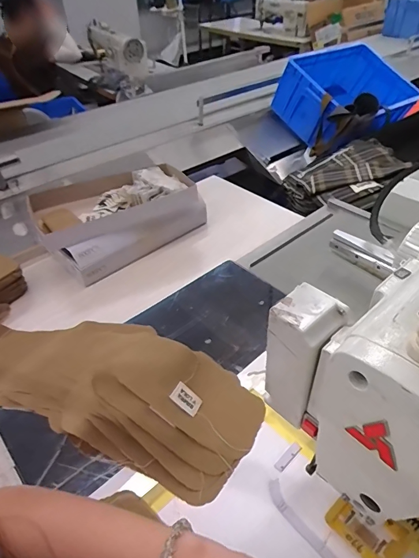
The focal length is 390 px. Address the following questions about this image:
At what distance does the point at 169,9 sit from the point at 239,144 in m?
1.44

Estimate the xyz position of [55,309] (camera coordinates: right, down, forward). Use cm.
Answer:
(-26.9, 5.3, 68.3)

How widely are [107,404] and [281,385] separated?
23.1cm

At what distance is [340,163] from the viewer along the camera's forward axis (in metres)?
1.05

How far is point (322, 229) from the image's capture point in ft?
2.74

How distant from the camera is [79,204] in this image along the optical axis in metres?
0.79

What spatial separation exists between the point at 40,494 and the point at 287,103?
60.00 inches

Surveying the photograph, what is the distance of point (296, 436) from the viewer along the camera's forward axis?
474 mm

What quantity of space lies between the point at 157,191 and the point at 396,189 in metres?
0.47

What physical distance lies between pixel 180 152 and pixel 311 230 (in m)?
0.76

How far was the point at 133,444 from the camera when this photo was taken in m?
0.46

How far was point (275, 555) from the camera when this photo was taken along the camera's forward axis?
1.247 ft

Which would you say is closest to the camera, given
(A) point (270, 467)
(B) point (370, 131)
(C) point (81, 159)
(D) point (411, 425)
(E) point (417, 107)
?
(D) point (411, 425)

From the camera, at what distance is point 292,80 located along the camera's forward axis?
146.3cm

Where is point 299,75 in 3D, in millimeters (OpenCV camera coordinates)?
(335, -762, 1460)

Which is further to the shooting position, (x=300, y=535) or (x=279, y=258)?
(x=279, y=258)

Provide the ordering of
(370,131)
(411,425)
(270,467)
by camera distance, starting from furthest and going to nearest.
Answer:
(370,131)
(270,467)
(411,425)

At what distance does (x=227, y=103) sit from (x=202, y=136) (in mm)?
173

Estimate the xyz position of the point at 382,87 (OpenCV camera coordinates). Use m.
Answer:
(0.738, -0.817, 1.669)

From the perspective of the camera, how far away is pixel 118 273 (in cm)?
74.8

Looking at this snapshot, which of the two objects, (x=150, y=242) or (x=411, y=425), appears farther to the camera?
(x=150, y=242)

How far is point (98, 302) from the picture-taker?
0.69m

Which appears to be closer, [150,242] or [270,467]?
[270,467]
